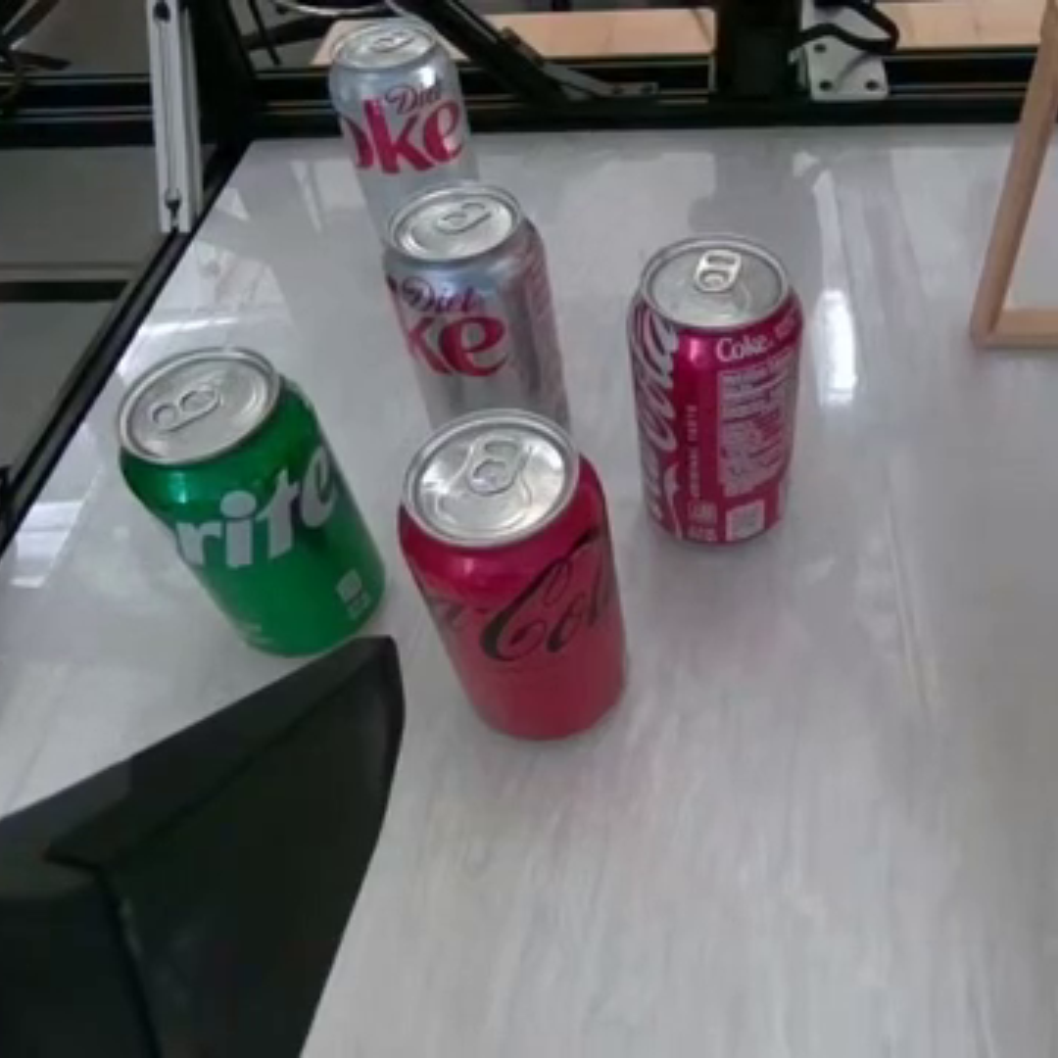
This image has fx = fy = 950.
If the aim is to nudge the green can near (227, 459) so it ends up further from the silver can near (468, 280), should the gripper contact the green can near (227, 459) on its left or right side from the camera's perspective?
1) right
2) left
1
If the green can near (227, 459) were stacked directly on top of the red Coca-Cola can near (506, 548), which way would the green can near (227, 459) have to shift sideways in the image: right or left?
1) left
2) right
2
